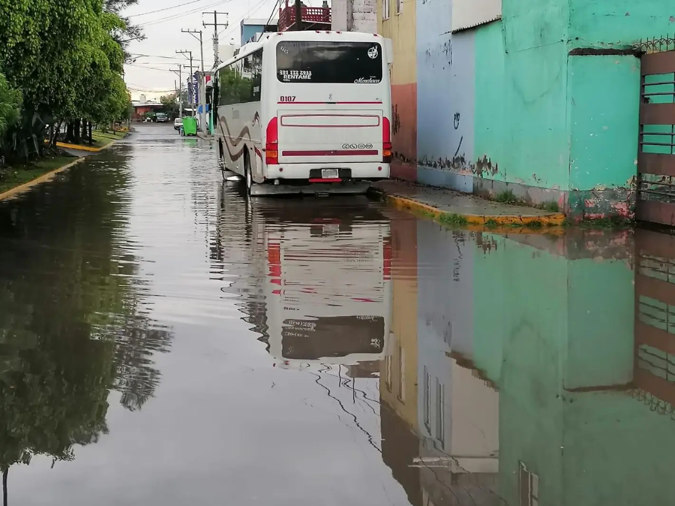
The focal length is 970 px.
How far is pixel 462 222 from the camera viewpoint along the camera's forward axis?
1595 centimetres

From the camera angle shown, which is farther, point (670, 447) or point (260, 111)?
point (260, 111)

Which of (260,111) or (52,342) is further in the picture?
(260,111)

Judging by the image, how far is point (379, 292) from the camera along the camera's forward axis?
10.1 m

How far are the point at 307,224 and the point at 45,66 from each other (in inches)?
465

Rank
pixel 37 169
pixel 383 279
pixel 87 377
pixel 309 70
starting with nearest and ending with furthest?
1. pixel 87 377
2. pixel 383 279
3. pixel 309 70
4. pixel 37 169

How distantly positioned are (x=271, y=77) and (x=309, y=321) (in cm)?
1238

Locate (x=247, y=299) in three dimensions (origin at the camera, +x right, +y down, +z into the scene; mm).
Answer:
(-898, 467, 9784)

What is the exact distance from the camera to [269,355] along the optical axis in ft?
24.7

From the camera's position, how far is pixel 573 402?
618 cm

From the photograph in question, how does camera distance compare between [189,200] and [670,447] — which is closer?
[670,447]

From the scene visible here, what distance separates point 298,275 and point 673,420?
5965mm

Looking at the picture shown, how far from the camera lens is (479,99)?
776 inches

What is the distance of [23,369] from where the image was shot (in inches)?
280

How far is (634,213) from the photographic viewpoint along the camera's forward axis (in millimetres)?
15538

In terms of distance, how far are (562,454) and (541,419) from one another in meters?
0.62

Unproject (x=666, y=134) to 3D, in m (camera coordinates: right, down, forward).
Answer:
(4.93, -1.77, 14.40)

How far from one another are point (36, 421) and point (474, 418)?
2682mm

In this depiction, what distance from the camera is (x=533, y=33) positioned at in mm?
16447

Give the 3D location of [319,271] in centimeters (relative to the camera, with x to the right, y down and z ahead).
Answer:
(-21, 21, 1143)

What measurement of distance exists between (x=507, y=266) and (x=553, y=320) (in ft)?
10.3

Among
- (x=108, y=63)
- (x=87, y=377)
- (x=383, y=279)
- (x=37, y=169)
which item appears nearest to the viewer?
(x=87, y=377)

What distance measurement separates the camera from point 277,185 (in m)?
22.3
